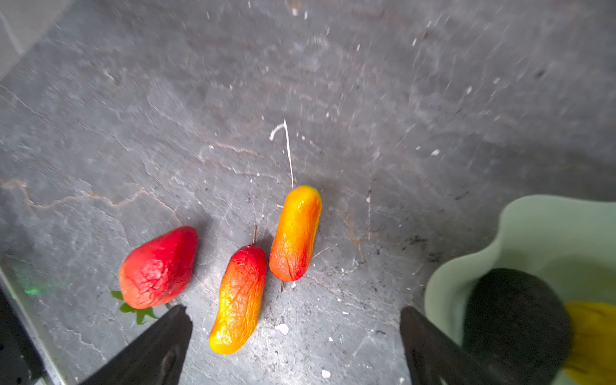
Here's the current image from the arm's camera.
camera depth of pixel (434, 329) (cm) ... 7.7
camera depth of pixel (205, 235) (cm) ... 22.7
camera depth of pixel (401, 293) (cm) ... 19.6
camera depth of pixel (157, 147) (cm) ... 24.8
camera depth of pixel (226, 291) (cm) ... 17.9
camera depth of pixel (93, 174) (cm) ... 25.4
